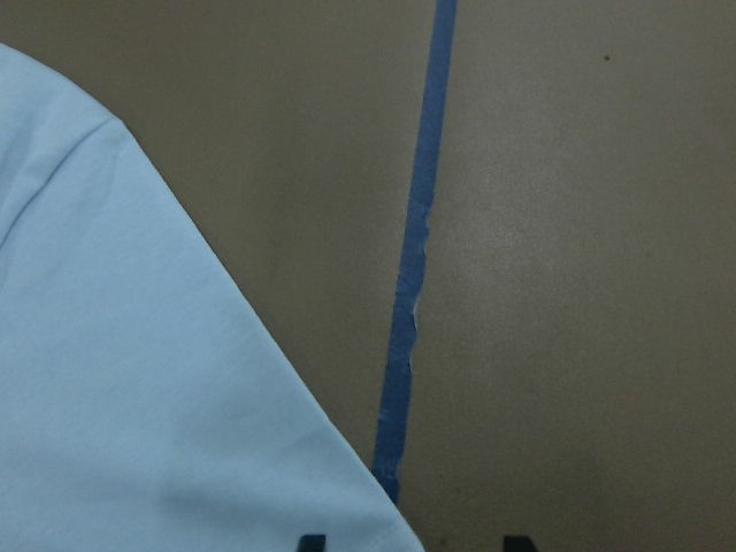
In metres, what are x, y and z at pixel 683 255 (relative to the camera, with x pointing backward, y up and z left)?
(-0.206, 0.007, -0.122)

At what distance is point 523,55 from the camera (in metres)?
0.25

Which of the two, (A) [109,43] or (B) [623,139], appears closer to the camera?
(B) [623,139]

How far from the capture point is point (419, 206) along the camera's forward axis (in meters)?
0.22

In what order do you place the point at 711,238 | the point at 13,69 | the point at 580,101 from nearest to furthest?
1. the point at 711,238
2. the point at 580,101
3. the point at 13,69

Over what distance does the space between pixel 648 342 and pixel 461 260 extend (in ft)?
0.24

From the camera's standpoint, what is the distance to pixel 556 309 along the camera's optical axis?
0.20m

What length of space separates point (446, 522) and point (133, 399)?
0.393ft

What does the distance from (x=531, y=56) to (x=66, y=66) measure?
0.746 feet

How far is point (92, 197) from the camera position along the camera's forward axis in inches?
8.95

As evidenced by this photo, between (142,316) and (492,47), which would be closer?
(142,316)

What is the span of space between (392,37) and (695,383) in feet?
0.65

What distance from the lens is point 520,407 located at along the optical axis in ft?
0.61

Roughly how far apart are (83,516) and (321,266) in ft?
0.40

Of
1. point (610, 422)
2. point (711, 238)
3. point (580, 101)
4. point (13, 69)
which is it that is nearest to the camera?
point (610, 422)

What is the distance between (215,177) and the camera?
233mm

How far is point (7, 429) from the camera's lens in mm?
194

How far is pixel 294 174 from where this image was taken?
0.757 feet

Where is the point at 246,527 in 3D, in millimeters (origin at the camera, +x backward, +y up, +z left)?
(-177, -84, 41)

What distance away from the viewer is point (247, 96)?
0.25 meters

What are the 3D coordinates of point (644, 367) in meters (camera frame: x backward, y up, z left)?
(-0.190, -0.033, -0.099)

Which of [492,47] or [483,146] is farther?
[492,47]

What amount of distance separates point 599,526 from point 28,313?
0.22m
